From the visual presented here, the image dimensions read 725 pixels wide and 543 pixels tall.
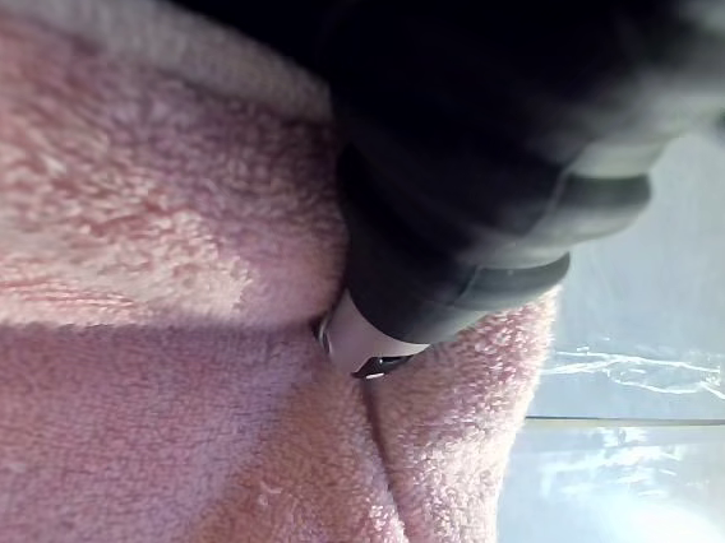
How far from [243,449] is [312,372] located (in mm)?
26

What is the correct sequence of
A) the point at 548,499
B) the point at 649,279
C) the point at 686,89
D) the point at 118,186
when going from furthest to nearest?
the point at 649,279
the point at 548,499
the point at 118,186
the point at 686,89

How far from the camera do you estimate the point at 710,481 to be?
0.307 metres

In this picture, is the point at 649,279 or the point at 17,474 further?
the point at 649,279

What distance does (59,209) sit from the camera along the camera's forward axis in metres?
0.077

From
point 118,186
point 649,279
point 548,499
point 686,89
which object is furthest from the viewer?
point 649,279

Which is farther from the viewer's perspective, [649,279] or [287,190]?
[649,279]

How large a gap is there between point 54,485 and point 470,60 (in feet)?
0.418

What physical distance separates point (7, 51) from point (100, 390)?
7.1 cm

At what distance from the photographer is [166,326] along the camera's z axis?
0.092 m

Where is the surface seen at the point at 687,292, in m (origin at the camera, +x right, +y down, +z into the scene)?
(0.244, 0.016, 0.288)

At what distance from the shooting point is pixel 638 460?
0.256m

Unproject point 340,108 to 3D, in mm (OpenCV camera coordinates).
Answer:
(-4, -30, 72)

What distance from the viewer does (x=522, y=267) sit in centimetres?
7.4

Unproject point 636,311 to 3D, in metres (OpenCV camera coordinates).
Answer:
(0.181, 0.027, 0.254)

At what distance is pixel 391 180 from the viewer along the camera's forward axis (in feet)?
0.230

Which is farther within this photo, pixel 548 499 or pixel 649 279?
pixel 649 279

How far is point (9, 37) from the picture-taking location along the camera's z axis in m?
0.064

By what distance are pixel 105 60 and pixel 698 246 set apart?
0.380m

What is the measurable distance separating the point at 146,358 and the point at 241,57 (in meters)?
0.071

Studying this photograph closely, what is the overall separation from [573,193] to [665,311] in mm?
281

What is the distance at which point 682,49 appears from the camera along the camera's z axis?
0.047 meters

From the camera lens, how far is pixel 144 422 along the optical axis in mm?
94
